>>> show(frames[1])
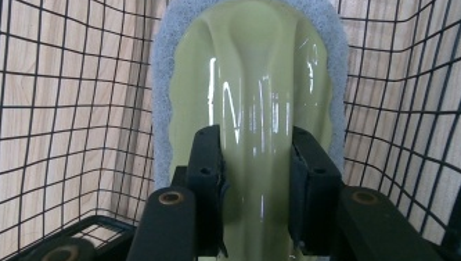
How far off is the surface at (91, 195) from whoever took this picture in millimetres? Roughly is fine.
186 millimeters

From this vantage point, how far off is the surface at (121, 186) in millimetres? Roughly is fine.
181 millimeters

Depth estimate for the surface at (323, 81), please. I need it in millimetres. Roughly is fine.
105 millimeters

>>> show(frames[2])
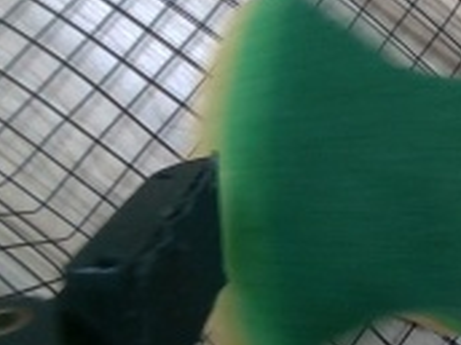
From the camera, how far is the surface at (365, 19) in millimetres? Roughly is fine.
195 millimeters

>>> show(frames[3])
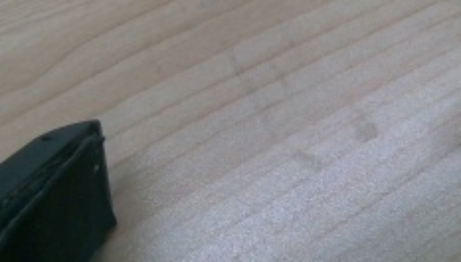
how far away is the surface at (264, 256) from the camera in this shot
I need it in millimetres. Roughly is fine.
94 millimeters

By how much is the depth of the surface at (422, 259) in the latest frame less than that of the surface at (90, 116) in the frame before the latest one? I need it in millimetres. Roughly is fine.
112 millimeters

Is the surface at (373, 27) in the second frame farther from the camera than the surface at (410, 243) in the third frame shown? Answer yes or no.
yes

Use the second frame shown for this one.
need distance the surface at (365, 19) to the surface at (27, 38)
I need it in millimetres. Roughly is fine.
112 millimeters

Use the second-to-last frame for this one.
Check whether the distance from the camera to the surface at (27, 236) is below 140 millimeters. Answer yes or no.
no

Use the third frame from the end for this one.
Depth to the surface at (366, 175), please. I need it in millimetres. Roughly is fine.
149 millimeters

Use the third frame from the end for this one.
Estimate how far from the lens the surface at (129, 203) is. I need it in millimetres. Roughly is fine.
180 millimeters

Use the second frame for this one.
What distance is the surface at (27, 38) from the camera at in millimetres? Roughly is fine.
208 millimeters

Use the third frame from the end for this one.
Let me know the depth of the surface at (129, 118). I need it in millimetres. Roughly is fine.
176 millimeters

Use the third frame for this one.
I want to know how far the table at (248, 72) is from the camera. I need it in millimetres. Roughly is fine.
113 millimeters

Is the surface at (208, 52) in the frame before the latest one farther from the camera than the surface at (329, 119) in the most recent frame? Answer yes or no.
yes

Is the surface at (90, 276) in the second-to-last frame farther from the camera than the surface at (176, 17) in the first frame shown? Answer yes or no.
no

